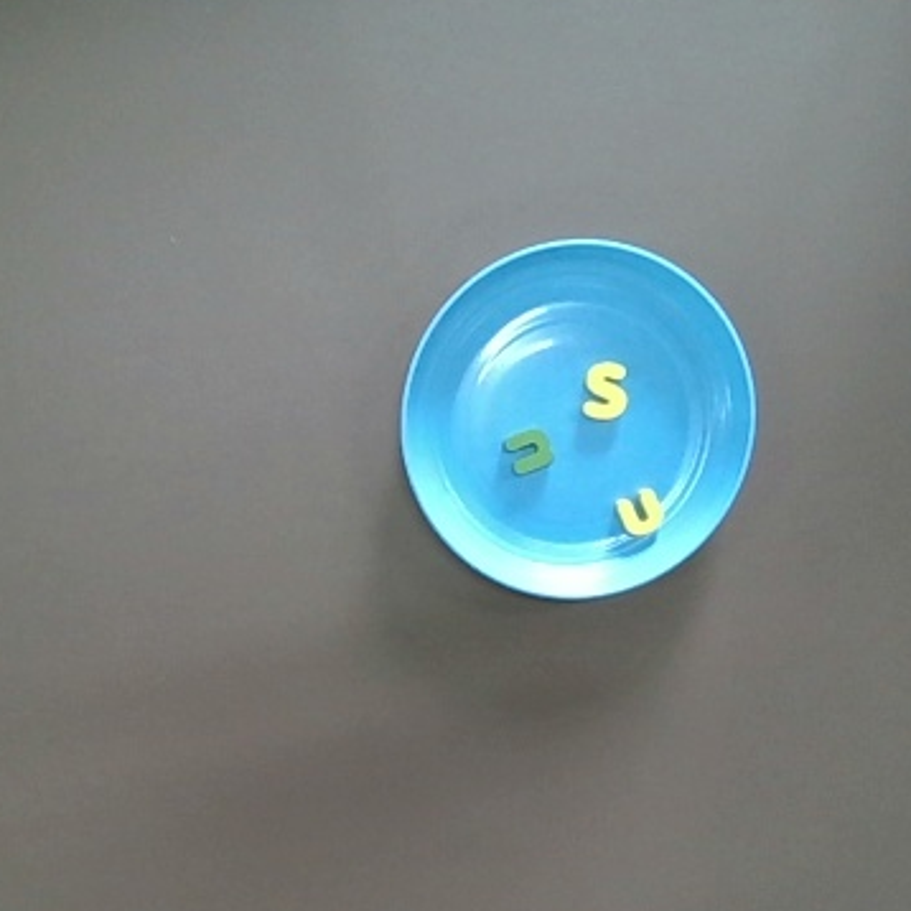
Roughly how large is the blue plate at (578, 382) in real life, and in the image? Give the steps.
Actual size ~ 19.5 cm
Opposite edges: (578, 243), (578, 596)
Apparent size = 596 - 243 = 353 px
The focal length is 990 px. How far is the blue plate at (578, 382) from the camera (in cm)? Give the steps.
Distance from the camera = focal length * actual size / apparent size = 990 * 19.5 / 353 = 54.7 cm
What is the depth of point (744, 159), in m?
0.55
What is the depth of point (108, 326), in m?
0.56
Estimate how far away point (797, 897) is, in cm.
61.6
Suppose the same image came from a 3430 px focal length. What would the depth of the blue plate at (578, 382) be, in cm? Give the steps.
Distance from the camera = focal length * actual size / apparent size = 3430 * 19.5 / 353 = 189.5 cm
